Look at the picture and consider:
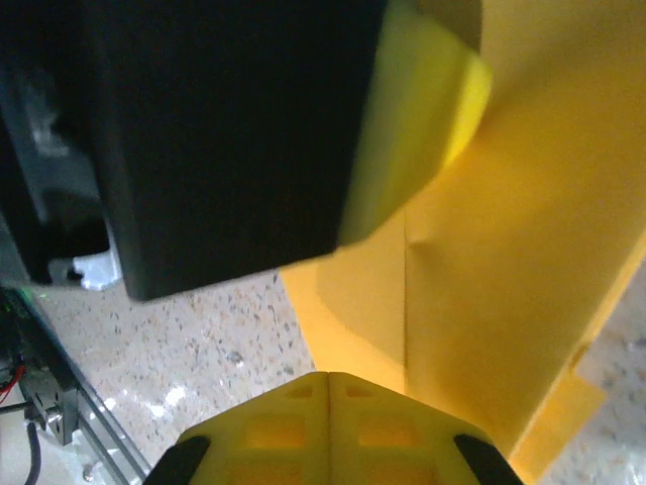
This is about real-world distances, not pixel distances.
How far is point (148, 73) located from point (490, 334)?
0.270 ft

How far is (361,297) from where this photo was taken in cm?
10.9

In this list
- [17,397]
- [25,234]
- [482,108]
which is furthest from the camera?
[17,397]

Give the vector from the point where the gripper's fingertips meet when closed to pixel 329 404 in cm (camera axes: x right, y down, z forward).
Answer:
(0.0, -0.5, -1.9)

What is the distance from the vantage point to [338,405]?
73 mm

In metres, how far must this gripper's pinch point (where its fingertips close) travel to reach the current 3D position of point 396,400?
0.02

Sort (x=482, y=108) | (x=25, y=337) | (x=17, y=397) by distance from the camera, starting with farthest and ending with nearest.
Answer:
(x=17, y=397), (x=25, y=337), (x=482, y=108)

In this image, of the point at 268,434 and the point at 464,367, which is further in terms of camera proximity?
the point at 464,367

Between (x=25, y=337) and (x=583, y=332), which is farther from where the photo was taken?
(x=25, y=337)

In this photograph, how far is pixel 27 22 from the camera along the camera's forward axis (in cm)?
4.2

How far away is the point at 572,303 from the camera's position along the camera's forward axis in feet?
0.25

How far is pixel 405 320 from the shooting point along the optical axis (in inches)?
4.04

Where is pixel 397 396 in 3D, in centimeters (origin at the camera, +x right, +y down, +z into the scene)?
(1.4, 2.9, 7.7)

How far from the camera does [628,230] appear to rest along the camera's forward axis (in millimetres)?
68

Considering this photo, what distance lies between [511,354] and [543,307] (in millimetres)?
13

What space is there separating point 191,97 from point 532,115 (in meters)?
0.06

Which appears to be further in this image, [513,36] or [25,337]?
[25,337]

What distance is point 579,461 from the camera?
81 millimetres

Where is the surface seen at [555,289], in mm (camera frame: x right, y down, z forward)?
(45, 8, 77)

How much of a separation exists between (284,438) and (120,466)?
24.5 cm

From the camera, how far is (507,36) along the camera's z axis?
0.240ft

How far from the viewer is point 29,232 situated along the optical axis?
0.184ft

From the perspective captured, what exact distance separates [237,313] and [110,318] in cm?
11.4

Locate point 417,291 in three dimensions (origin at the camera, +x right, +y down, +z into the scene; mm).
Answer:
(23, 11, 98)

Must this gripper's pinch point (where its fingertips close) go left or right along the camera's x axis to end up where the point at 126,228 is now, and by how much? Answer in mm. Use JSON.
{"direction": "left", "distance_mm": 28}

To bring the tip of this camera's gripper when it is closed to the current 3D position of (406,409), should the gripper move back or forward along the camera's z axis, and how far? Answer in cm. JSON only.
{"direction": "back", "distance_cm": 2.2}
